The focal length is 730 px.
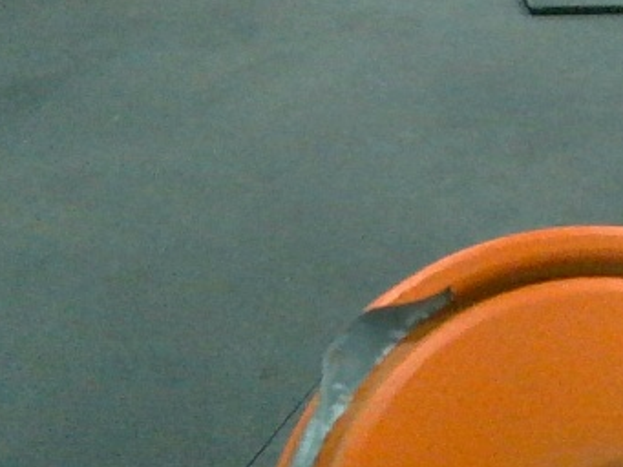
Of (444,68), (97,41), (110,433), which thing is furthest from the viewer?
(97,41)

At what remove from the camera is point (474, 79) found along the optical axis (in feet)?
2.500

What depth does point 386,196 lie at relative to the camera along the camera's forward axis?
1.858ft

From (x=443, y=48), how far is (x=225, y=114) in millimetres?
290

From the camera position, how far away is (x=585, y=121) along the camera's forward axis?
26.15 inches

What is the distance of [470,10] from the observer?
3.185 feet

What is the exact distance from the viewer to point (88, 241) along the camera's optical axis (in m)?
0.543

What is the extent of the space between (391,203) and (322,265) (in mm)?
93

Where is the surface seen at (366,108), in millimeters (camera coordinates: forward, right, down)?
(713, 54, -122)

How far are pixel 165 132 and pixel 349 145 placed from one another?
171mm

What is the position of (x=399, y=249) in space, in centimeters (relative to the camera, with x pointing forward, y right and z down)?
(50.3, 6.1, 1.1)

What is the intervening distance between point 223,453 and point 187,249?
18.3cm

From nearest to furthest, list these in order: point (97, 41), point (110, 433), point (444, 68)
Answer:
point (110, 433), point (444, 68), point (97, 41)

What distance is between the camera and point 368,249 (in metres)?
0.506

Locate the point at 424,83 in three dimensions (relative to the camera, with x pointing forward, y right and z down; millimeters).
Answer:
(763, 119, -160)

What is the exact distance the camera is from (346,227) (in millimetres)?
531

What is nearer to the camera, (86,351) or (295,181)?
(86,351)

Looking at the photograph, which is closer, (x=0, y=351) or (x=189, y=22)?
(x=0, y=351)

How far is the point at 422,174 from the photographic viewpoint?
0.593m

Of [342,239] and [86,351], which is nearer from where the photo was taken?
[86,351]

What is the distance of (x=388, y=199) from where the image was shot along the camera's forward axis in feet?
1.839

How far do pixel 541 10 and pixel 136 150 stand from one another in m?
0.580

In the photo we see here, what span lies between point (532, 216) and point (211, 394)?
0.879 ft
